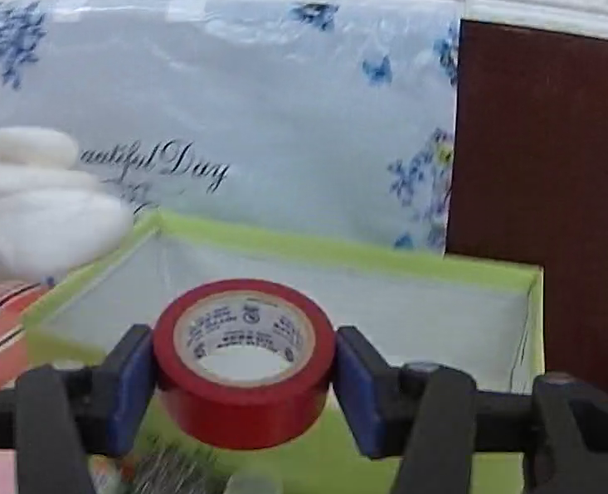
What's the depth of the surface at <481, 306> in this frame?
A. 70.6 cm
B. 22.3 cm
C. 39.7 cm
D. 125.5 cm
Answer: C.
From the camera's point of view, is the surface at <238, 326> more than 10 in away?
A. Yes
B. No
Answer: B.
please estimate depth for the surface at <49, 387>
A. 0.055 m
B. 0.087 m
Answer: B.
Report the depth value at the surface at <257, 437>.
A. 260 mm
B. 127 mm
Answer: B.
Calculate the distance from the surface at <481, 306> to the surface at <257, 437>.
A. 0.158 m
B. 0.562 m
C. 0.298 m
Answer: C.
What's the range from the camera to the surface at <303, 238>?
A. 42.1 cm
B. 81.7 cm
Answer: A.
